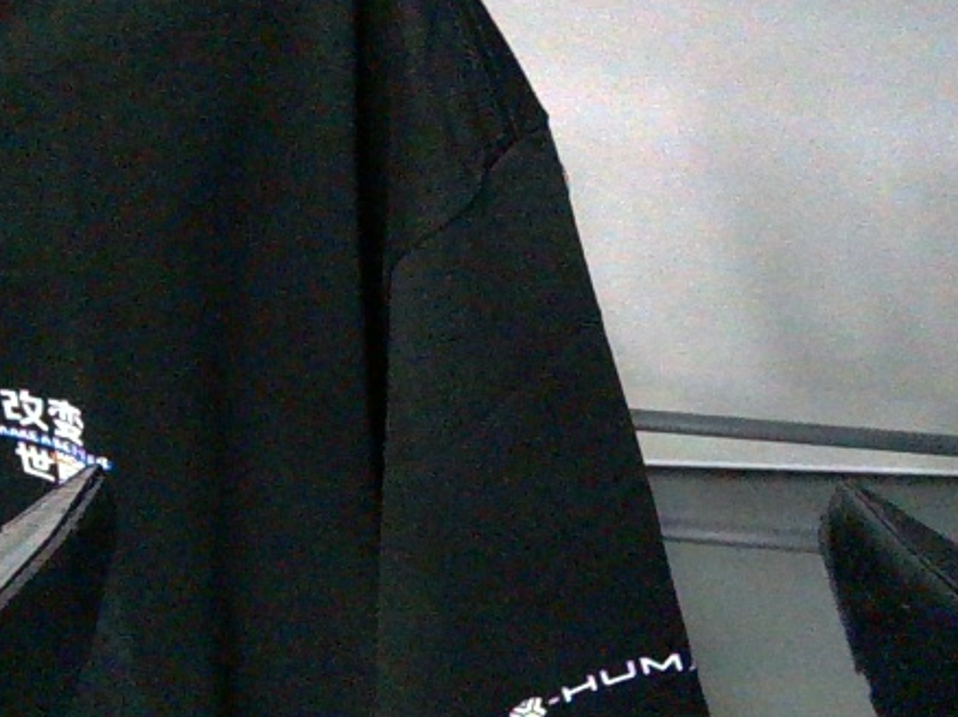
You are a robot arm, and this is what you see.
Should the gripper go up or down in the onboard camera view so it's aimed squarely at the sleeve at column 602, row 689?
=> Down.
how far do I still have to push forward to be even with the sleeve at column 602, row 689
I need it in metres. No need to be exact.
=> Approximately 0.11m.
Give the lateral move that would center the gripper on the sleeve at column 602, row 689. I need it in metres. No need to be exact.
=> 0.06m right.
Would a move to the left bring the gripper in line with the black T-shirt at column 123, row 197?
=> Yes.
how far do the fingers have to go forward to get to the black T-shirt at column 123, row 197
I need it in metres. No need to be exact.
=> Approximately 0.16m.
